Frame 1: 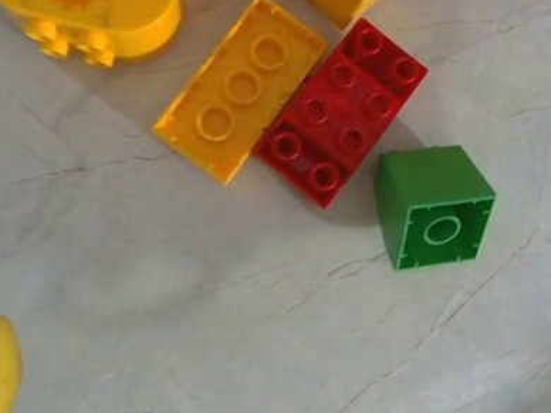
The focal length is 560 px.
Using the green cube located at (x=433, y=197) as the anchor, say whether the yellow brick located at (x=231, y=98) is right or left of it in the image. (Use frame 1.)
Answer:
Left.
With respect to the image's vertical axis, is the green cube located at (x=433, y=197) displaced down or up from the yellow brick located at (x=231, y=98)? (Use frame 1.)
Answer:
Down.
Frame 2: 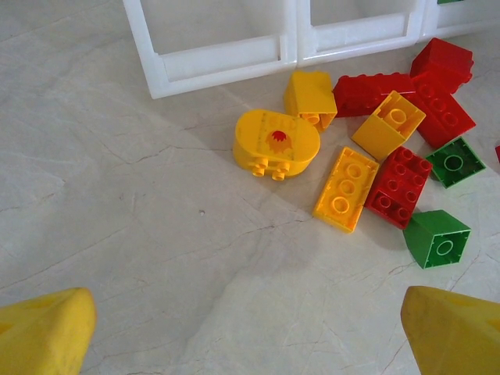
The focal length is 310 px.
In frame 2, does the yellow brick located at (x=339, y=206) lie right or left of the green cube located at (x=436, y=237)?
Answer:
Left.
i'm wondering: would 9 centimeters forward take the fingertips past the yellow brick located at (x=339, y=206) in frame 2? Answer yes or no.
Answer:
No.
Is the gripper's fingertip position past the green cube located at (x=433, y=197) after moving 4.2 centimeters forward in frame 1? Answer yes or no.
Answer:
No.
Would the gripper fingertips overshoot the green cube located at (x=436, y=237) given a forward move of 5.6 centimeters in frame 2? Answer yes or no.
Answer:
No.
